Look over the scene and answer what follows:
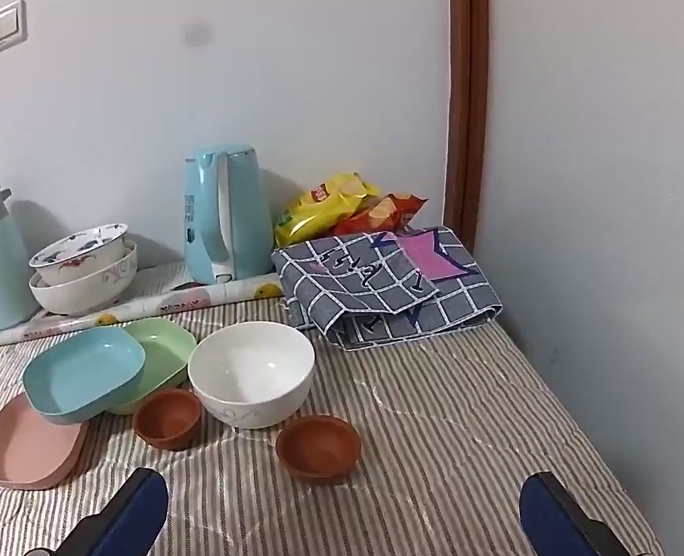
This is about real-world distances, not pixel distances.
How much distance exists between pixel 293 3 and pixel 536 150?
463mm

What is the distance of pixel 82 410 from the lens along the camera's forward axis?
0.32 metres

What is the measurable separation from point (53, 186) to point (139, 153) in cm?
17.9

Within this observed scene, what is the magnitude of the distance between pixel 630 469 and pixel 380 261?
0.45 metres

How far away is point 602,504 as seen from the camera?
282 mm

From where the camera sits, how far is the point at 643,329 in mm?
397

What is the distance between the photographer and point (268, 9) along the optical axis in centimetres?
59.3

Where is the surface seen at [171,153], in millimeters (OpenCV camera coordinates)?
(-292, -227, 660)

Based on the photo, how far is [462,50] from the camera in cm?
65.3

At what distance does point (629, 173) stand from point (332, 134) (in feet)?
1.61

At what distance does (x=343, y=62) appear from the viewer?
0.66 metres

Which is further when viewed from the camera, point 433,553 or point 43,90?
point 43,90

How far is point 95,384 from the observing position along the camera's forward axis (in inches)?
15.30

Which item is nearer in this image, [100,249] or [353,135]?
[100,249]

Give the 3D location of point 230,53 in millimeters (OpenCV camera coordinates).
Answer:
(-183, -387, 613)

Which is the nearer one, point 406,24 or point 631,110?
point 631,110

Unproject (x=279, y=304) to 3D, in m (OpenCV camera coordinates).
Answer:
(-0.088, 0.036, 0.581)

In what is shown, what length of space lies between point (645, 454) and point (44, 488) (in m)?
0.68

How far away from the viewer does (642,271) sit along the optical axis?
1.293 feet

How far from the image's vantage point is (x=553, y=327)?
582 millimetres

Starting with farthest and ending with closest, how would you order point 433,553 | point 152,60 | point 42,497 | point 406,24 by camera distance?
1. point 406,24
2. point 152,60
3. point 42,497
4. point 433,553

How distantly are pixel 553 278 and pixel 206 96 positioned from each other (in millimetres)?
630

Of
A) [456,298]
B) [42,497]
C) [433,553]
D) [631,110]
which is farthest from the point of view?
[456,298]
